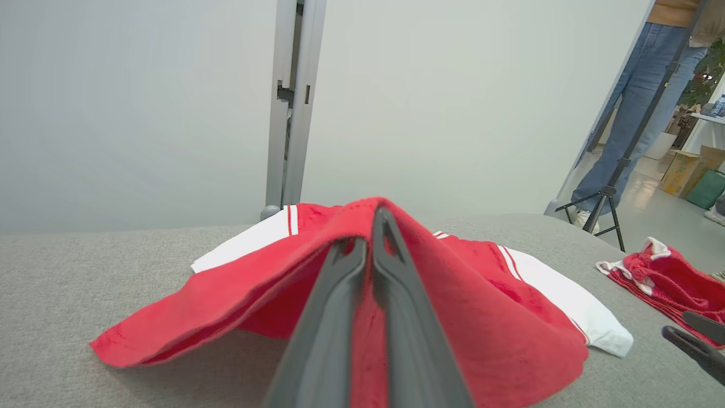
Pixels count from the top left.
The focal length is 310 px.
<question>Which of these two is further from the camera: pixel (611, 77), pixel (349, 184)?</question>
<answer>That's pixel (611, 77).</answer>
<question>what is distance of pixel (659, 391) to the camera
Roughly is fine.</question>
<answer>The depth is 25 centimeters.</answer>
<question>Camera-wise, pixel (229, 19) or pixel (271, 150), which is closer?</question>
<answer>Pretty sure it's pixel (229, 19).</answer>
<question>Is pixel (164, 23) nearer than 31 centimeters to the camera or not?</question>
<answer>No</answer>
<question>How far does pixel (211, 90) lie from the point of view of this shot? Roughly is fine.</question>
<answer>Close to 51 centimeters.</answer>
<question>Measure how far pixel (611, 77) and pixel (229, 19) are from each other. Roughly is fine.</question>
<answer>Best guess: 105 centimeters.</answer>
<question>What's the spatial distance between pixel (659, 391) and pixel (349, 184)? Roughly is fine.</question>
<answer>Best guess: 58 centimeters.</answer>
